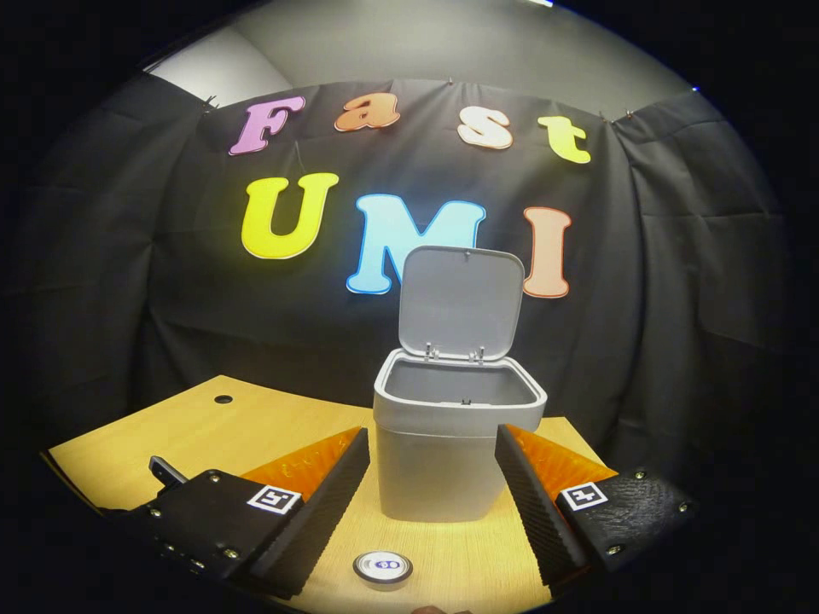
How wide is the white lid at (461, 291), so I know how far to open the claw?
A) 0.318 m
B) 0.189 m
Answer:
B
